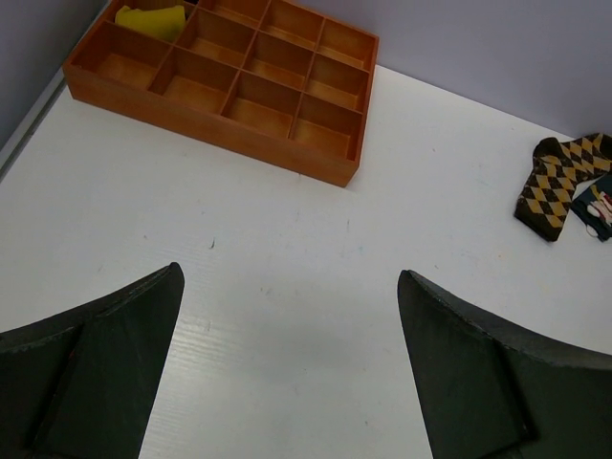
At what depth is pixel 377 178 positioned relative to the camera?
0.513 meters

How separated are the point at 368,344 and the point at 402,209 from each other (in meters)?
0.188

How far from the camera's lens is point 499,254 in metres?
0.513

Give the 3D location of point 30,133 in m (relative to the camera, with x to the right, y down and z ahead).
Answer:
(-0.309, -0.111, 0.417)

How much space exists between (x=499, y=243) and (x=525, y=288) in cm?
6.8

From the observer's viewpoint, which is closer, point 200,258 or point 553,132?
point 200,258

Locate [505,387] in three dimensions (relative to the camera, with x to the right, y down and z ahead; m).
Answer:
(0.038, 0.029, 0.070)

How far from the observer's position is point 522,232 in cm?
54.4

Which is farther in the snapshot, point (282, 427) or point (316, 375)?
point (316, 375)

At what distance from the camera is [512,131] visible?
64.0 cm

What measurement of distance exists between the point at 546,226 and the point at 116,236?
0.576m

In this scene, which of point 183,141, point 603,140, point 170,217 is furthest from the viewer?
point 603,140

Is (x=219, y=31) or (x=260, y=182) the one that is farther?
(x=219, y=31)

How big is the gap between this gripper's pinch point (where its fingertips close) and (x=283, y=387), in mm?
256

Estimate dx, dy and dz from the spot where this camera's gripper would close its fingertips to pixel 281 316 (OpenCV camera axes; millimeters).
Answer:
(-18, 71, 247)

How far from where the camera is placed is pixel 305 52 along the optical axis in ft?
1.701

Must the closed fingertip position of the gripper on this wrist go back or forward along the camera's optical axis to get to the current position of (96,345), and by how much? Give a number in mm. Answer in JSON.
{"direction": "back", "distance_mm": 61}

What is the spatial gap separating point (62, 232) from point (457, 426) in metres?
0.401

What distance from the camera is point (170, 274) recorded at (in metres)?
0.136

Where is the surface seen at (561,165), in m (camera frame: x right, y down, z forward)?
(0.428, -0.110, 0.616)

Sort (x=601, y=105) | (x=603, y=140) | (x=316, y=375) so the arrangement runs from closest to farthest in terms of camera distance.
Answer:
(x=316, y=375), (x=601, y=105), (x=603, y=140)

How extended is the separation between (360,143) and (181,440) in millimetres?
377

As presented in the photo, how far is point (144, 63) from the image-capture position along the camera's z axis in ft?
1.569

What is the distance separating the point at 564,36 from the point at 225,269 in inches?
22.67

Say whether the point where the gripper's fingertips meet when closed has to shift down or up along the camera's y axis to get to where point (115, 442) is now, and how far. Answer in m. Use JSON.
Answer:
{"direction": "down", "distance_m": 0.038}

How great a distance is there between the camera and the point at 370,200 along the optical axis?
49.4 cm

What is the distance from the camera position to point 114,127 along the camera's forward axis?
1.438 ft
